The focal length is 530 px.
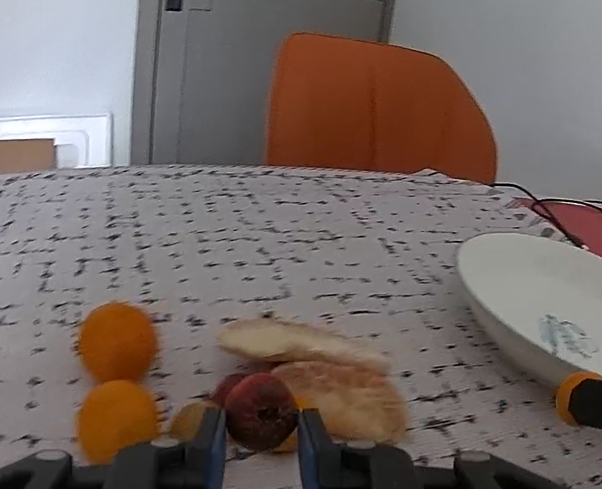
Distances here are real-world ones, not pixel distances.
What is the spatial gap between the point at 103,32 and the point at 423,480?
1711mm

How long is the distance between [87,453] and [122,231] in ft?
0.779

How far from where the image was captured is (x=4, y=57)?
1410 millimetres

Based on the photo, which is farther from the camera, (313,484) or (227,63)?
(227,63)

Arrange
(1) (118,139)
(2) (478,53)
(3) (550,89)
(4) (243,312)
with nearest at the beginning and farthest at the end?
(4) (243,312) < (3) (550,89) < (2) (478,53) < (1) (118,139)

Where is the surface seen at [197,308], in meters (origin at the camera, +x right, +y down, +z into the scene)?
(-0.062, 0.038, 0.309)

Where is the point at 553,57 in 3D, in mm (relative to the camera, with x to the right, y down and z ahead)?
(618, -468, 1122)

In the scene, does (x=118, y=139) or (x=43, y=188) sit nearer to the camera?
(x=43, y=188)

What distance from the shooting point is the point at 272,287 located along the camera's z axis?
34.2 cm

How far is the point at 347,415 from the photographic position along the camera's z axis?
235 millimetres

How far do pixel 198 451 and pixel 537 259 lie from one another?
37.6 centimetres

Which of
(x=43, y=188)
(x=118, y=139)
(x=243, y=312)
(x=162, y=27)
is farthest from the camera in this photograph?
(x=118, y=139)

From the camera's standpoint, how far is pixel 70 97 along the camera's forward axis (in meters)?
1.548

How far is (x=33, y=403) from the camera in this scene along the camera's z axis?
217 mm

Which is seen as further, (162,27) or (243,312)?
(162,27)

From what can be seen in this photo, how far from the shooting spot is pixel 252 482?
203 mm

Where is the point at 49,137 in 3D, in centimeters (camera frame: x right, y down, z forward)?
(-81.0, -36.4, 154.9)

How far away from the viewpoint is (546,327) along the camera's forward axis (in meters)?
0.351

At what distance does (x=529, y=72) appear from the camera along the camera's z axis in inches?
47.34

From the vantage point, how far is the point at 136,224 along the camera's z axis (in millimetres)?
411

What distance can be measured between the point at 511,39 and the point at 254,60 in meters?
0.849

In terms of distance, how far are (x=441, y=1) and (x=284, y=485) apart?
1.651 metres

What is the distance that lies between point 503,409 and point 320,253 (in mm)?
184
